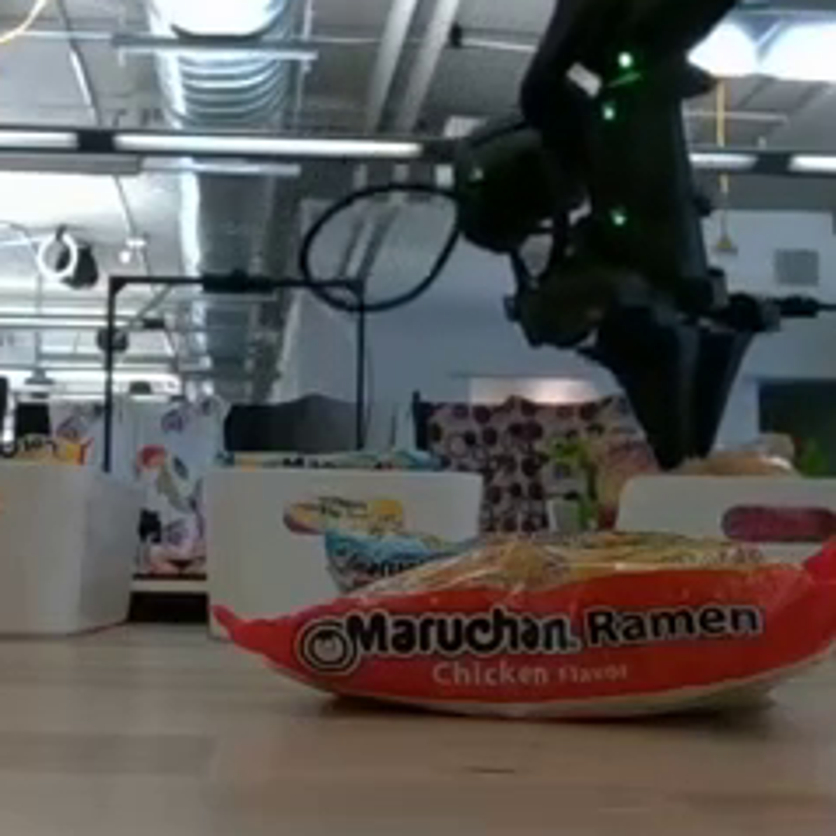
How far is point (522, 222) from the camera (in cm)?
67.2
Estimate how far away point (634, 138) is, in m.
0.61
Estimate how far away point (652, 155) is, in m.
0.61
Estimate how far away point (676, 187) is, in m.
0.60
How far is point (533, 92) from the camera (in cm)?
64.0
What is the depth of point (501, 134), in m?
0.68
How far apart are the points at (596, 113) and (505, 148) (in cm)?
5.7
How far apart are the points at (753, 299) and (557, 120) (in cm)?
14.9
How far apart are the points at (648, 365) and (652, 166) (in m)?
0.11
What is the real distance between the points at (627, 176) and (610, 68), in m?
0.07
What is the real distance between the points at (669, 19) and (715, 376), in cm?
19.3
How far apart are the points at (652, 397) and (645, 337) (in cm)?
3.8
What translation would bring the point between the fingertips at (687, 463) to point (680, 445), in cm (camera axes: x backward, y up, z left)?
1.9, 0.9, 1.1
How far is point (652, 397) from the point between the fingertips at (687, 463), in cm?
4.5
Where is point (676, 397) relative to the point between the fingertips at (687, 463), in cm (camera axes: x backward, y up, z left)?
2.6, 3.4, 1.5
